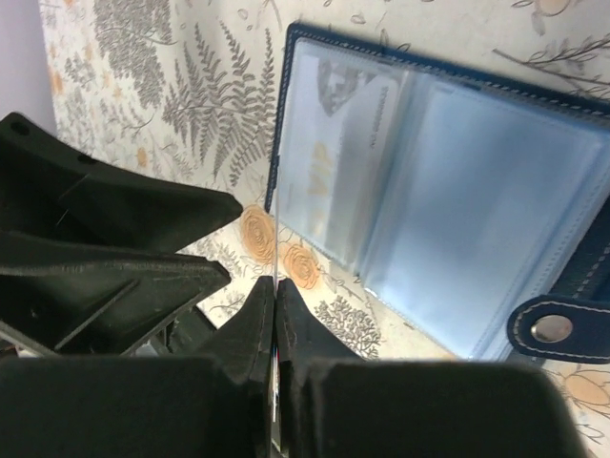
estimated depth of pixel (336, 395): 3.2 cm
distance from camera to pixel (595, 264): 13.0 cm
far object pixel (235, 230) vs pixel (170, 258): pixel (235, 230)
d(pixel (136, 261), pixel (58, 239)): 6.7 cm
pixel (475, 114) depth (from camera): 14.1 cm
